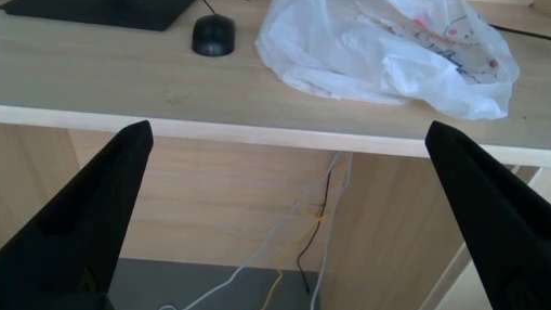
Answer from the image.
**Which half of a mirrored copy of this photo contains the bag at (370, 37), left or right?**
left

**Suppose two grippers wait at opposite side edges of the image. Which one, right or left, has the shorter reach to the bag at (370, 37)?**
right

